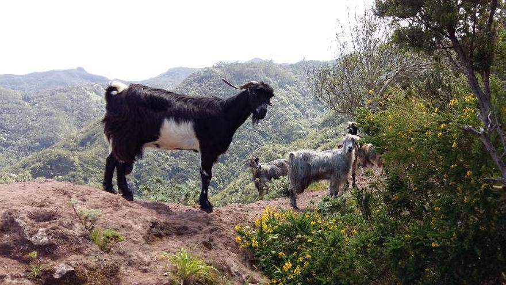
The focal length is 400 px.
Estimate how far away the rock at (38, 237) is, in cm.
443.0
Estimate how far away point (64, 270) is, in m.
4.180
